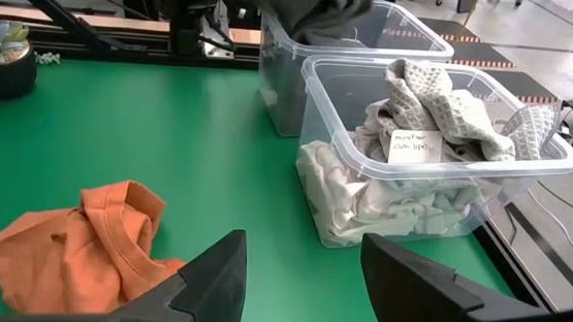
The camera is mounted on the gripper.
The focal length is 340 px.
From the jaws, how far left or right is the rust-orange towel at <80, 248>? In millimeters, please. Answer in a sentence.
I need to move sideways to line up with the rust-orange towel at <80, 248>, and the move is 154 mm left.
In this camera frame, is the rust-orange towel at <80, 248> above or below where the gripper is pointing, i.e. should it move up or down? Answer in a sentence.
To point straight at the rust-orange towel at <80, 248>, the robot's hand shifts in its camera picture down.
